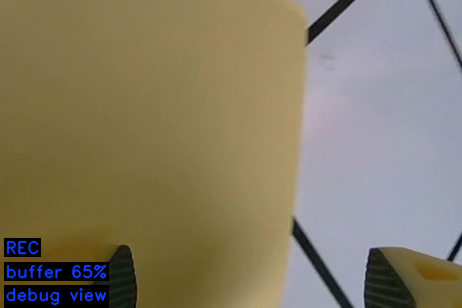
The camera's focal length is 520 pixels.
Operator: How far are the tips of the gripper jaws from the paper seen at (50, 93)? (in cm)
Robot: 5
